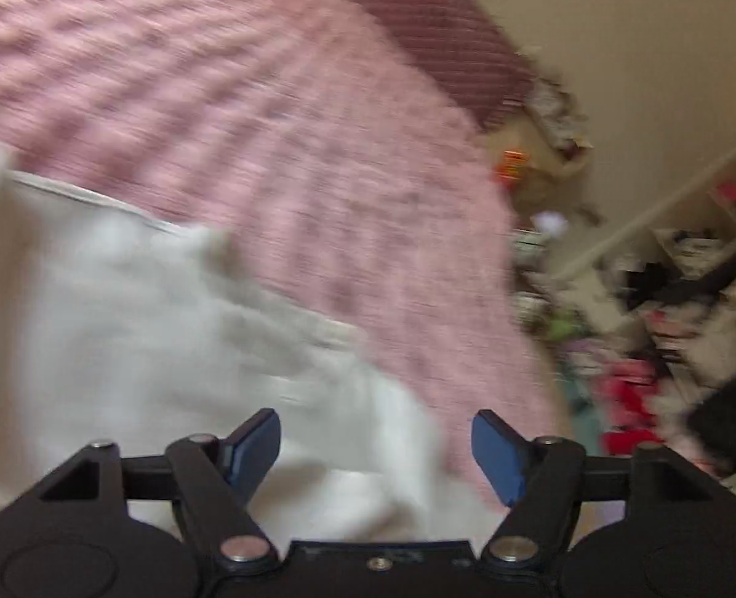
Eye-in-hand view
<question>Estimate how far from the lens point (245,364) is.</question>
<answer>roughly 323 millimeters</answer>
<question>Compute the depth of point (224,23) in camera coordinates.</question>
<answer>roughly 716 millimeters</answer>
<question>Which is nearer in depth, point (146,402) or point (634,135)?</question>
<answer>point (146,402)</answer>
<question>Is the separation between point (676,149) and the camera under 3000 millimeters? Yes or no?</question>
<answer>yes</answer>
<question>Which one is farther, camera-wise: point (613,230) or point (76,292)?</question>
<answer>point (613,230)</answer>
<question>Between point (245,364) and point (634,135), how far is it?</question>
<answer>roughly 2436 millimeters</answer>
